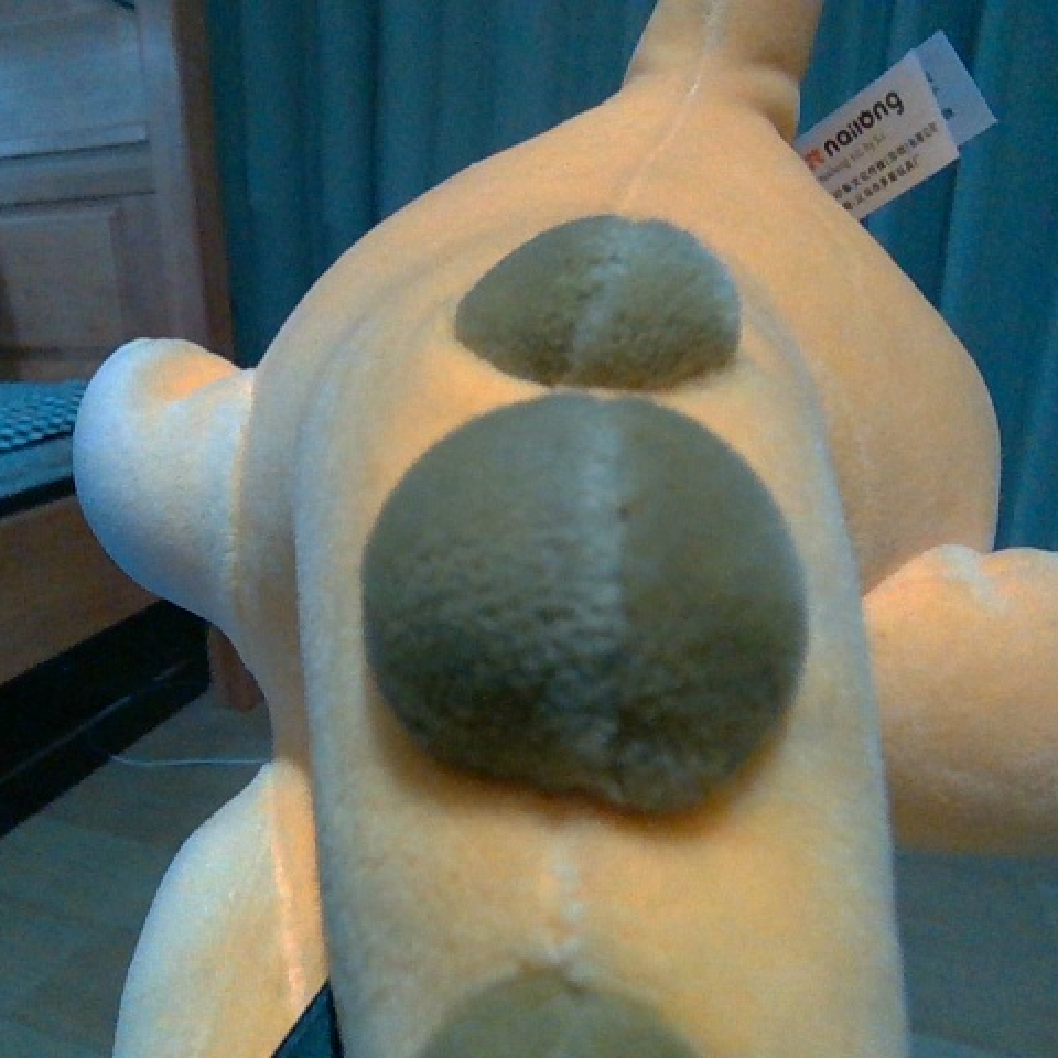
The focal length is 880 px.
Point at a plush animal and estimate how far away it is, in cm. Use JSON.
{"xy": [583, 523], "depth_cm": 6.7}
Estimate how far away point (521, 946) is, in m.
0.065
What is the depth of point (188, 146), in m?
0.962
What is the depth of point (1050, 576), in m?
0.111
